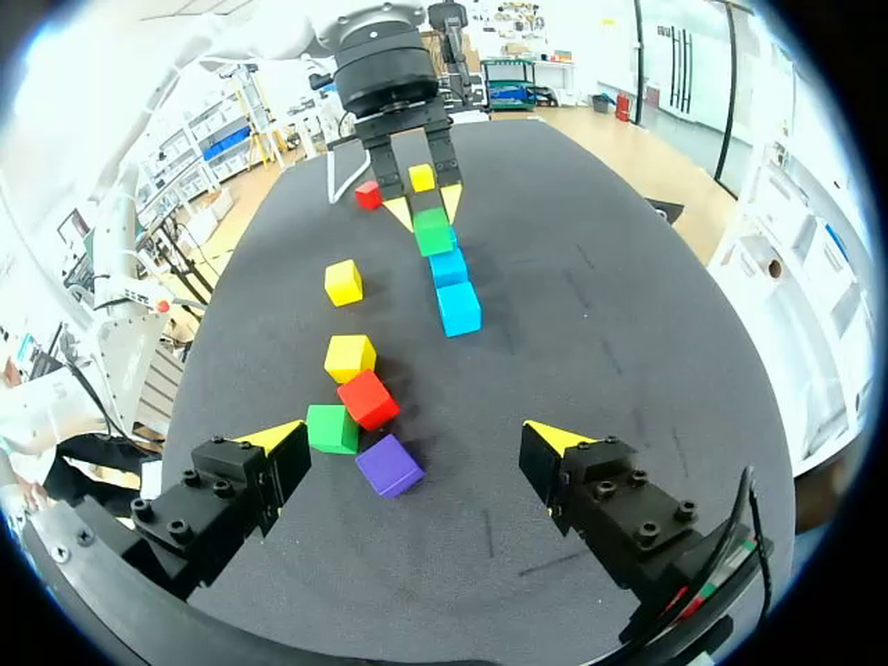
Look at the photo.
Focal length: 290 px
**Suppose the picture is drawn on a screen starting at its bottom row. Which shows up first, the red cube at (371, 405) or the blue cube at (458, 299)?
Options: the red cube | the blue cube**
the red cube

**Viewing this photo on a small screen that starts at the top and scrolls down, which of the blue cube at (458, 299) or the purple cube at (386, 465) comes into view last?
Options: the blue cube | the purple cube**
the purple cube

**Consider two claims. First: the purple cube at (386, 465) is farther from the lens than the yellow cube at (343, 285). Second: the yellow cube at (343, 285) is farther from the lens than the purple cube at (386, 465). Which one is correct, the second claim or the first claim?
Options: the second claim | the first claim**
the second claim

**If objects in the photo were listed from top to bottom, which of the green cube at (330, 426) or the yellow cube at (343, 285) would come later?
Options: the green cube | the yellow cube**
the green cube

